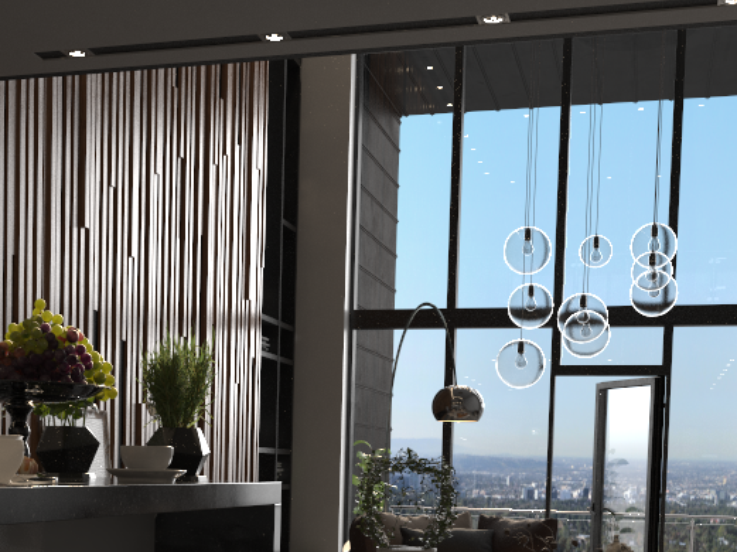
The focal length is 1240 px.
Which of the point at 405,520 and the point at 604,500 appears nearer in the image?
the point at 405,520

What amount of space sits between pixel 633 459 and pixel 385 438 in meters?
2.04

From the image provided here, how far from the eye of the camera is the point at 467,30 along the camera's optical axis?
4423 mm

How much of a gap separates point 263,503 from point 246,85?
21.1 ft

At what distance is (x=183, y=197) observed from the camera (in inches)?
300

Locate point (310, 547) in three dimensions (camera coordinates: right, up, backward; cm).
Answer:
(-47, -224, -1022)

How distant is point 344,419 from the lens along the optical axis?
10.4 metres

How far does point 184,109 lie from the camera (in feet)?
25.3

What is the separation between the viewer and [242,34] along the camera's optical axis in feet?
14.6

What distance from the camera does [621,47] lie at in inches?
417

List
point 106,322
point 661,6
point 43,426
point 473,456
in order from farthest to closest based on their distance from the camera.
1. point 473,456
2. point 106,322
3. point 43,426
4. point 661,6

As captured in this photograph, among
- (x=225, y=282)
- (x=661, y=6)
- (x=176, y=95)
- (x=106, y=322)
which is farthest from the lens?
(x=225, y=282)

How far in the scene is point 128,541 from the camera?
2695 millimetres

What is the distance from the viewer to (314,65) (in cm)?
1084

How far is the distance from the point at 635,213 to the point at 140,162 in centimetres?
473

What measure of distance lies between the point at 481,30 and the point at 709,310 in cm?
611

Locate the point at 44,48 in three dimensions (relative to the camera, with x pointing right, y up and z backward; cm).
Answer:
(-115, 79, -460)

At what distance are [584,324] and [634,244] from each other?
0.59 metres

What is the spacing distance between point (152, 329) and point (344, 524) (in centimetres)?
390

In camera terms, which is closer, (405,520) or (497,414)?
(405,520)

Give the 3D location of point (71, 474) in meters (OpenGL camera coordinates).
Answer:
(-0.67, -0.44, -2.75)

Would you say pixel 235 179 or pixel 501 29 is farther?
pixel 235 179

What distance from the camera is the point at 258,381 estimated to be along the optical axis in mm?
8981
